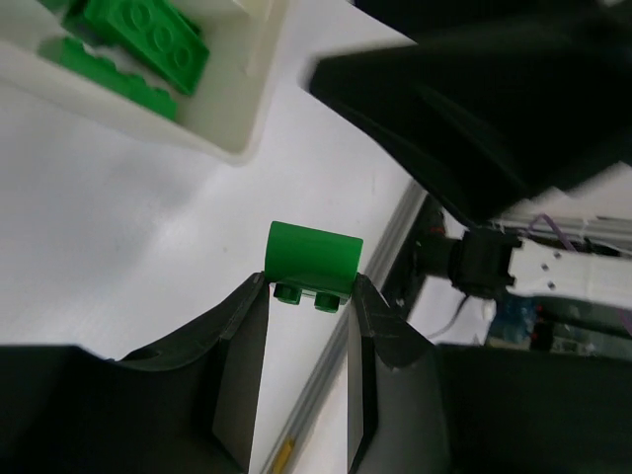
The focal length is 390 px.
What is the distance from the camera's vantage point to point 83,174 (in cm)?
22.5

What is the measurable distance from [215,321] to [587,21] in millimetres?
113

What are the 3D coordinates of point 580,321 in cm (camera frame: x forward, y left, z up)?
(388.2, -267.2, -81.8)

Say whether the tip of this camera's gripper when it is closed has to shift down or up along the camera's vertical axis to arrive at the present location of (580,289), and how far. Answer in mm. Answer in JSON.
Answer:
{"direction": "down", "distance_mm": 38}

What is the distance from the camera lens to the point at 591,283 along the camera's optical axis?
420 mm

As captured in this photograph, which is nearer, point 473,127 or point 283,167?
point 473,127

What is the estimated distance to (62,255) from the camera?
0.732ft

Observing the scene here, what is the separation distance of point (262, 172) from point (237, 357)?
276 millimetres

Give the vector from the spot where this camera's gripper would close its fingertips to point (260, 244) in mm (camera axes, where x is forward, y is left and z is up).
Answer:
(195, 43, 13)

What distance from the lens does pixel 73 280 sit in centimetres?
23.0

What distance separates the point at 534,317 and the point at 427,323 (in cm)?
385.6

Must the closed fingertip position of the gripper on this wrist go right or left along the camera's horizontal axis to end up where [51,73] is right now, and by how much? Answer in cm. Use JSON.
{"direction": "left", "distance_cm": 8.3}

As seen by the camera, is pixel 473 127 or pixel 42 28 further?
pixel 42 28

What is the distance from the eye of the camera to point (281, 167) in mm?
351

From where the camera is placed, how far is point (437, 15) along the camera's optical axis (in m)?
0.16

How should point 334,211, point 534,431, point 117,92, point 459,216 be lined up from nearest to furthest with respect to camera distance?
point 534,431 < point 459,216 < point 117,92 < point 334,211

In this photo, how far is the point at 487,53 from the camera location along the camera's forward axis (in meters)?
0.10

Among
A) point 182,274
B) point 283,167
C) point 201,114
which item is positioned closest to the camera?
point 201,114

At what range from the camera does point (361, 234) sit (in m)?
0.47

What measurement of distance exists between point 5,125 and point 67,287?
0.304ft

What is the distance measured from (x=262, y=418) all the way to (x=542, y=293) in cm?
47.8

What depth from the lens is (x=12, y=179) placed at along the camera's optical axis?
0.655ft

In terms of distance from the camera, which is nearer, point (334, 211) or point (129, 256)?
point (129, 256)

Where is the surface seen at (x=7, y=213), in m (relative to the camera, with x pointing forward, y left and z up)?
(0.200, 0.161, 0.014)

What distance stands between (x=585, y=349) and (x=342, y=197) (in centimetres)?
451.8

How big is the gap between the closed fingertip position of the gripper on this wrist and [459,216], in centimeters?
6.3

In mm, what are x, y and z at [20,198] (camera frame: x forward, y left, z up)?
(203, 157, 22)
